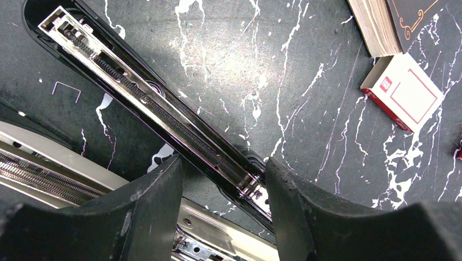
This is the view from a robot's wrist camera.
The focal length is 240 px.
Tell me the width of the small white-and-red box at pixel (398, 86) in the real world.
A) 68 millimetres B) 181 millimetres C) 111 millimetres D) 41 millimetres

D

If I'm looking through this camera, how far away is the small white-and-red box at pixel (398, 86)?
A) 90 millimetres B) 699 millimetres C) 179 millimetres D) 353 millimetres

C

